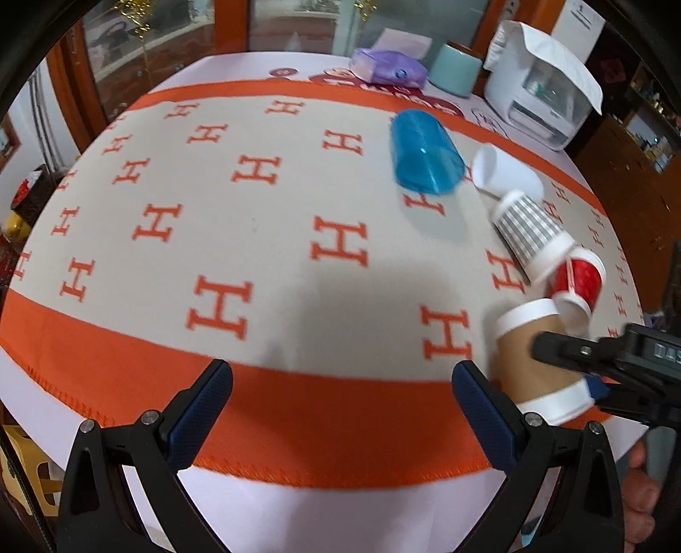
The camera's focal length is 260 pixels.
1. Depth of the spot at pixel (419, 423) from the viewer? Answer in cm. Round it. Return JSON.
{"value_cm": 16}
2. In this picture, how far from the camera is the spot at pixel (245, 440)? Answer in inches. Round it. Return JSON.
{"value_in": 5}
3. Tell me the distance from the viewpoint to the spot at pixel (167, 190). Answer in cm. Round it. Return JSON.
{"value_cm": 21}
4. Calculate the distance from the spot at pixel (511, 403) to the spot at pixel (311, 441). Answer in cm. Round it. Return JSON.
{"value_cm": 12}
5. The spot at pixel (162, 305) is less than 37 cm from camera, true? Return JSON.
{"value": true}
